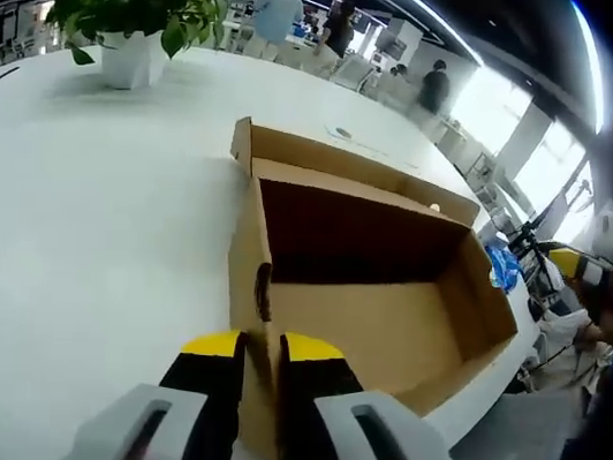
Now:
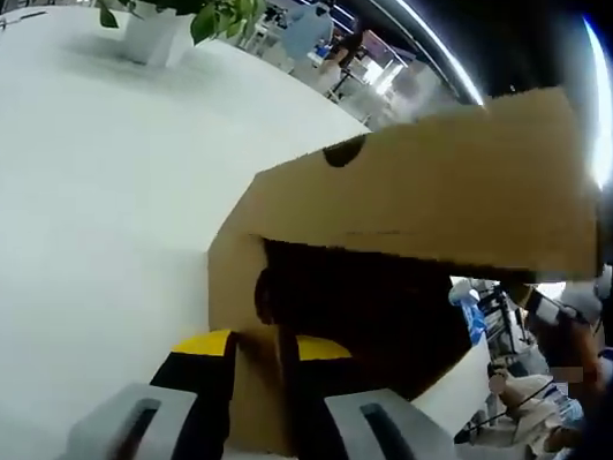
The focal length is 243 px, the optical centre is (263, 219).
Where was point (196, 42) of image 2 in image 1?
[171, 55]
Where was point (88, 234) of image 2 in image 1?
[111, 257]
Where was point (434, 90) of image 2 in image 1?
[419, 43]
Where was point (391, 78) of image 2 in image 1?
[374, 42]
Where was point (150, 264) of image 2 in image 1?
[174, 271]
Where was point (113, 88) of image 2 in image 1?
[104, 119]
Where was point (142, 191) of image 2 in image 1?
[154, 206]
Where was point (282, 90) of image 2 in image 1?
[269, 79]
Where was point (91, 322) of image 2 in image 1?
[129, 335]
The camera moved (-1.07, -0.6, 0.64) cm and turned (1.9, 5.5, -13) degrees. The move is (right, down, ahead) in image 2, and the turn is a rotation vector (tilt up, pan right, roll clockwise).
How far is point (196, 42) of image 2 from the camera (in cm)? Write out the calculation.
Match in image 1: (171, 55)
Lens distortion: too large to triangulate
Depth ≈ 29.5 cm
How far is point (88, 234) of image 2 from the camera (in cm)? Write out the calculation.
Match in image 1: (111, 257)
Lens distortion: too large to triangulate
Depth ≈ 15.6 cm
